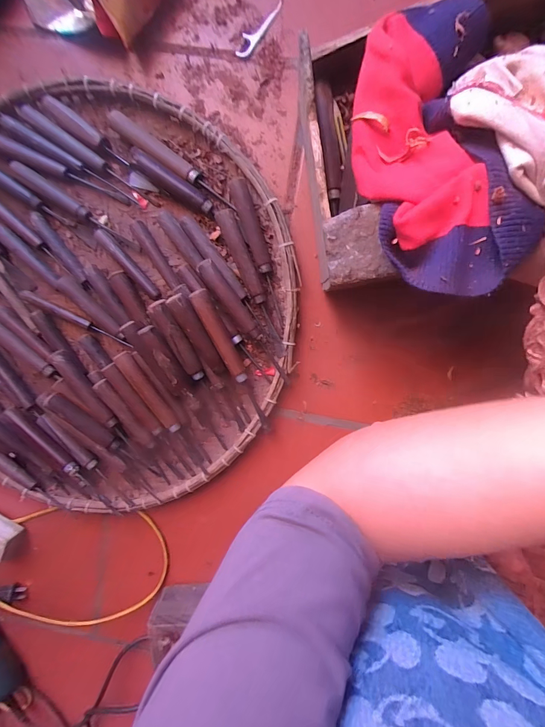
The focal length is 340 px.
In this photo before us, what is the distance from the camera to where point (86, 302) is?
0.429m

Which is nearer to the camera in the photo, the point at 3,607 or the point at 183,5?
the point at 183,5

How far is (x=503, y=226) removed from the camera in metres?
0.232

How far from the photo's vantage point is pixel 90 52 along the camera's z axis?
0.393 meters

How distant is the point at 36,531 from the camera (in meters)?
0.481

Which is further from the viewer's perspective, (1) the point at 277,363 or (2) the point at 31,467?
(2) the point at 31,467

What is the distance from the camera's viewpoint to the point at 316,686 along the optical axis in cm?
13.0

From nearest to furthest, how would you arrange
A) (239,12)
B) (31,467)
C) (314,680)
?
(314,680)
(239,12)
(31,467)

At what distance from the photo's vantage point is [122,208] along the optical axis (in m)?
0.418

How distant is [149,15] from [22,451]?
55.0 cm

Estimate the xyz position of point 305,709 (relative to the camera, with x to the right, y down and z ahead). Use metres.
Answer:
(0.012, 0.127, 0.125)

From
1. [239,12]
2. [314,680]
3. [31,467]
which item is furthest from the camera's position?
[31,467]

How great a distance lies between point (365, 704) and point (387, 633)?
3.5 cm

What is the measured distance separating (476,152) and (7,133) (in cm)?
49.5

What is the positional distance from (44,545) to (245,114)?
0.630 metres

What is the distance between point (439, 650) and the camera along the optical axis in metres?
0.151

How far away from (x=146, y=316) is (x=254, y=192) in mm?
197

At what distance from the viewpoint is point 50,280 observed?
42.3cm

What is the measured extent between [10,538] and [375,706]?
0.531 m

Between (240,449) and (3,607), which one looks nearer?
(240,449)

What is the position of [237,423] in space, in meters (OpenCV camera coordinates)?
(-0.046, 0.079, 0.448)

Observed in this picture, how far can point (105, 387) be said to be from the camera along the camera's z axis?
41.6 cm

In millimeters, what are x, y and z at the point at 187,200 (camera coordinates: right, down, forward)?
(-100, -192, 400)
